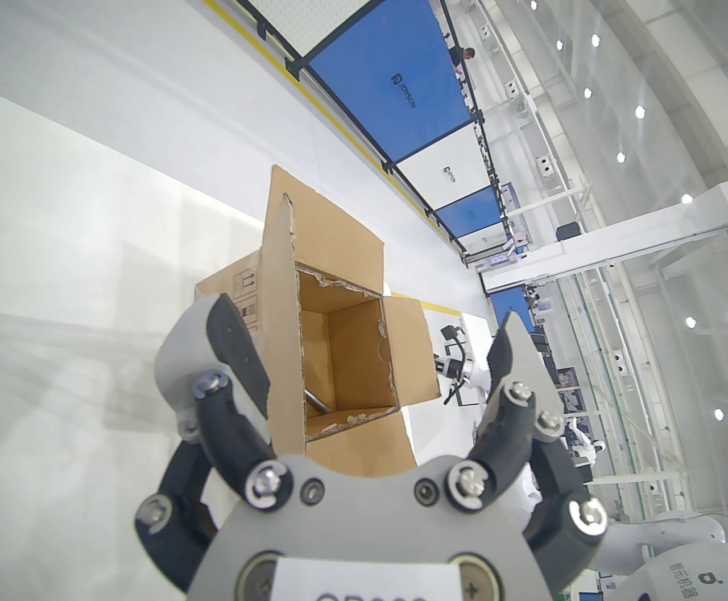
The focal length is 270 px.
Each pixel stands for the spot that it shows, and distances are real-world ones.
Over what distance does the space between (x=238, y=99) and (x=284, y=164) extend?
1.327 feet

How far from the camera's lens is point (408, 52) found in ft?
6.599

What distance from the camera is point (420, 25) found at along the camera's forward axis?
182.7cm

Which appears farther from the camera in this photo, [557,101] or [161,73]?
[557,101]

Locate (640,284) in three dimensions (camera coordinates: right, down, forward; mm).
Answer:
(6378, -375, 6025)

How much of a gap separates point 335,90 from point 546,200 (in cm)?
570.6

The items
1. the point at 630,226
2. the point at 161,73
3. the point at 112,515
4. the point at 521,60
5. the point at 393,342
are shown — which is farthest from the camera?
the point at 521,60

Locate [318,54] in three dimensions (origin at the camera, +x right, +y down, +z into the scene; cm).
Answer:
(-38.6, -183.6, 193.1)

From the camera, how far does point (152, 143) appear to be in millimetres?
997

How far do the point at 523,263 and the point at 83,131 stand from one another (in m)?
6.530

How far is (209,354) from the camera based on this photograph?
3.24 inches

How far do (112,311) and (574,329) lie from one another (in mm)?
8292

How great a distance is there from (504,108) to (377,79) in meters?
5.261

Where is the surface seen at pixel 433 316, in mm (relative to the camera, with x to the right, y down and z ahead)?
(774, 194, 3326)

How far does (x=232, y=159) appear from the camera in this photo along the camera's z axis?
1.323 meters

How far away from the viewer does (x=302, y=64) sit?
1.970 m

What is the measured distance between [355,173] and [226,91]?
4.222 ft

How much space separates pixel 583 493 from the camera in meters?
0.067

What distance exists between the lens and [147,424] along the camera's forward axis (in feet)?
1.034

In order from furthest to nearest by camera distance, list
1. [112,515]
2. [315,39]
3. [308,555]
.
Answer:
[315,39]
[112,515]
[308,555]

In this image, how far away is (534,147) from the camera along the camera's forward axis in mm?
5867

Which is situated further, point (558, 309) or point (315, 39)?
point (558, 309)

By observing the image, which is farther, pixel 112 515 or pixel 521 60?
pixel 521 60
